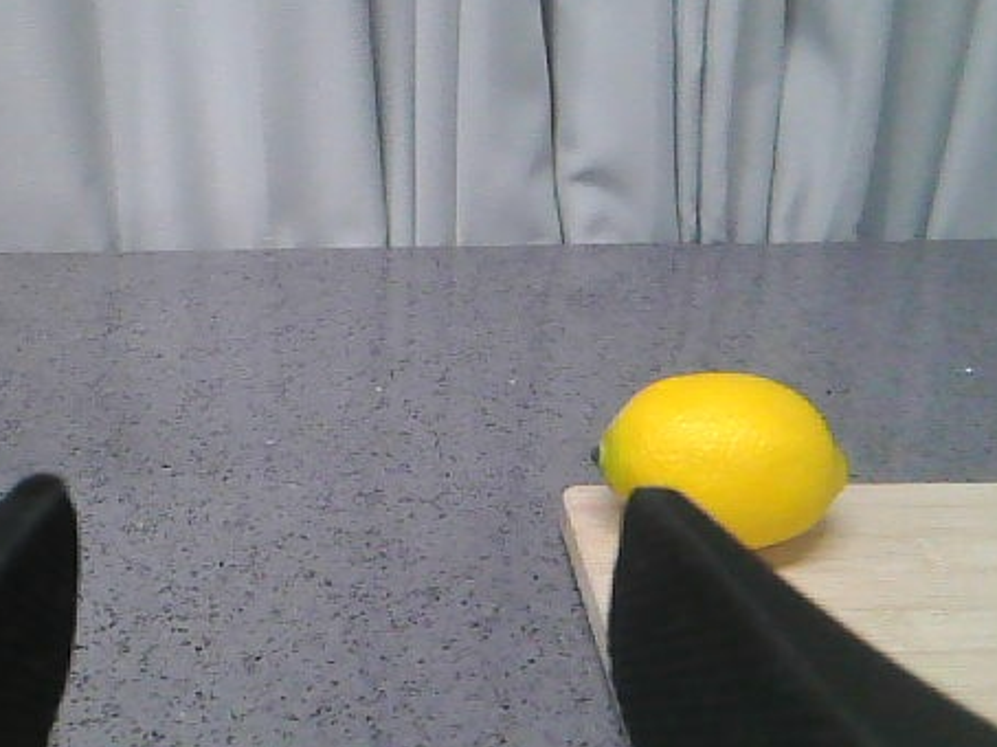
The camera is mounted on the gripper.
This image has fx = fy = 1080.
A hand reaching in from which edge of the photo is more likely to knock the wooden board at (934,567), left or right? right
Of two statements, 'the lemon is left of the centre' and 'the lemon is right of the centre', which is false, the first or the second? the first
